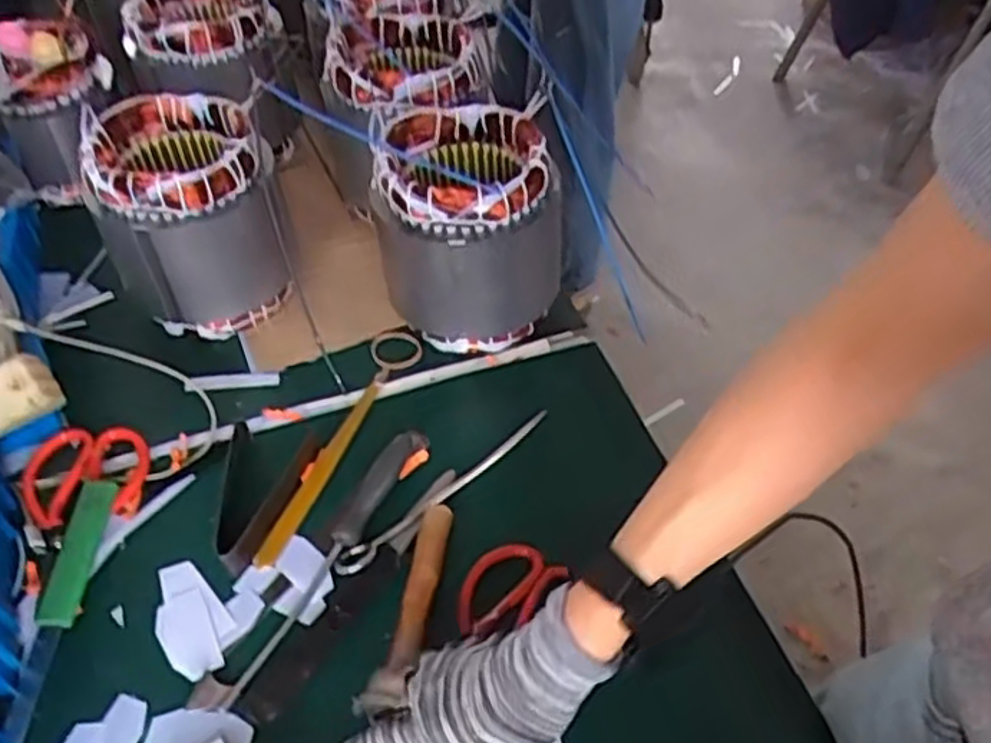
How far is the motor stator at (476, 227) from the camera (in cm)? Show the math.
Edge pixels: (465, 104), (465, 353)
True span ≈ 21.7 cm
Apparent span = 353 − 104 = 249 px
Focal length ≈ 880 px
Distance from the camera = focal length × true span / apparent span = 880 × 21.7 / 249 = 76.7 cm
